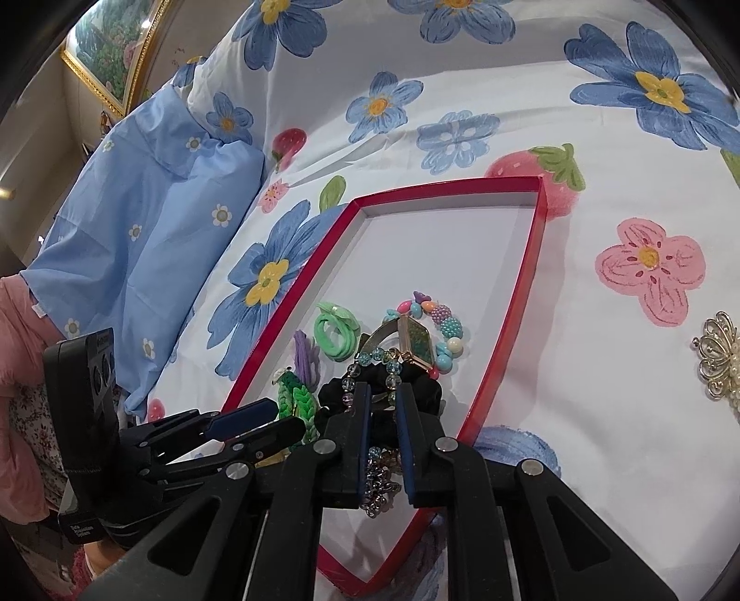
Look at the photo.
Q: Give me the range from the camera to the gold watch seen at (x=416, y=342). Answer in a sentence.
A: The gold watch seen at (x=416, y=342) has a depth from the camera of 16.5 centimetres.
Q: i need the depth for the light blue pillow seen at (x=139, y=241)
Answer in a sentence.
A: From the lens, the light blue pillow seen at (x=139, y=241) is about 52.2 centimetres away.
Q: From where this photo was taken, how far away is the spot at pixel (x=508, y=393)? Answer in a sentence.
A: The spot at pixel (x=508, y=393) is at a depth of 13.7 centimetres.
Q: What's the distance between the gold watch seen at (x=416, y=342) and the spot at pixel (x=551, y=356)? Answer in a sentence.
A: The direct distance between the gold watch seen at (x=416, y=342) and the spot at pixel (x=551, y=356) works out to 7.9 centimetres.
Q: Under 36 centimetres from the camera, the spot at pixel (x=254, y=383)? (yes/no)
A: yes
